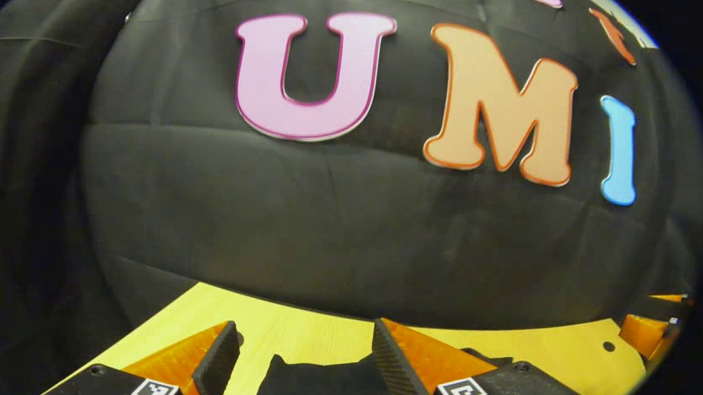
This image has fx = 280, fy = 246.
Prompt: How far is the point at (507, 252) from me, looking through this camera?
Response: about 17.2 inches

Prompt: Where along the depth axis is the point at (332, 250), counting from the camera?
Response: about 17.5 inches

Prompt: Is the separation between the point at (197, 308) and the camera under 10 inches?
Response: no

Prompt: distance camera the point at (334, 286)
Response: about 17.8 inches

